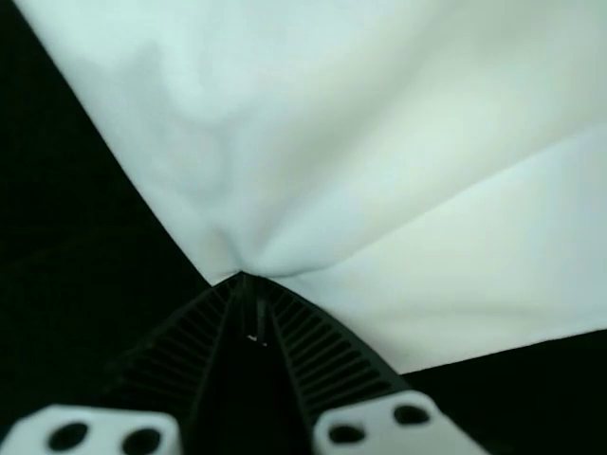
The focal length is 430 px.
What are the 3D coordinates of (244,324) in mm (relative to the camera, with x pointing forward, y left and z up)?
(137, 15, -33)

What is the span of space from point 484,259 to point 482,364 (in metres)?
0.041

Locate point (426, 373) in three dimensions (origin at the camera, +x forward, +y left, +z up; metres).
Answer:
(0.157, -0.048, -0.055)

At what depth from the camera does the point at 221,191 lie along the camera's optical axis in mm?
142

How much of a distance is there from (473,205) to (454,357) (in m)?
0.056

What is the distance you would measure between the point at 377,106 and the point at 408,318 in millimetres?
74

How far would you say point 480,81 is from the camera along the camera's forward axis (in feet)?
0.415

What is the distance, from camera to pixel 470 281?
0.483 ft

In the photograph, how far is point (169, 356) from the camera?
0.104 m

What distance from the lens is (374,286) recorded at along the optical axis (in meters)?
0.151

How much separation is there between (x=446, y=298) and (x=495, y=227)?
0.029 metres

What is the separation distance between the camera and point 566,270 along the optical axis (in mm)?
142

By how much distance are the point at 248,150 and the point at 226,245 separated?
0.120 feet

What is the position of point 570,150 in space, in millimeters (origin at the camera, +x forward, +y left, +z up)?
(132, -85, 21)

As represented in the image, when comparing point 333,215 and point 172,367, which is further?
point 333,215

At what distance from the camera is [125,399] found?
0.092 meters

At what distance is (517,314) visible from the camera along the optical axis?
148mm

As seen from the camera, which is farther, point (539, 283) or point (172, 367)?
point (539, 283)

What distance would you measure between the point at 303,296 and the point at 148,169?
2.69 inches

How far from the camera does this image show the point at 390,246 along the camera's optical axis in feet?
0.485
